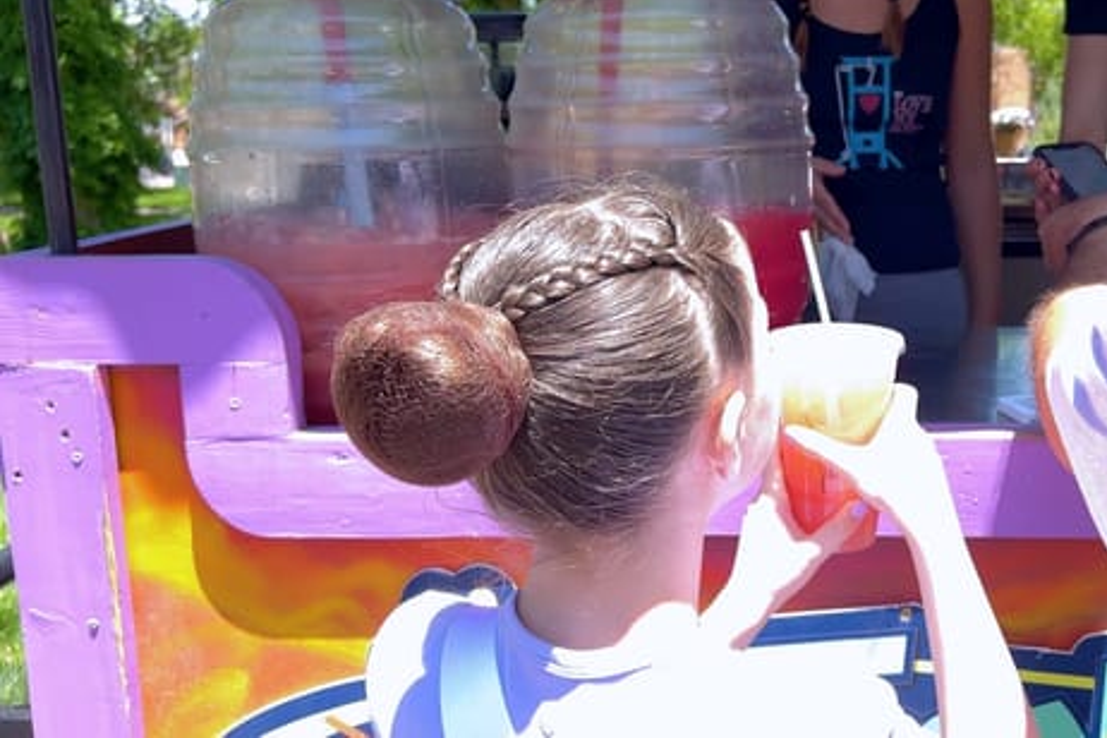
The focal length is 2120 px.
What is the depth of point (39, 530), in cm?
178.2
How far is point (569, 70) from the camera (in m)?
1.889
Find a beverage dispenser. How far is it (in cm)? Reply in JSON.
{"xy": [341, 137], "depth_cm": 182.1}
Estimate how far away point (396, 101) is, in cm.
184.4
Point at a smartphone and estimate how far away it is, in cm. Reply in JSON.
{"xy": [1091, 176], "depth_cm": 182.7}
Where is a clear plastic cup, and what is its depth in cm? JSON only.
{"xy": [832, 406], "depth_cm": 155.1}
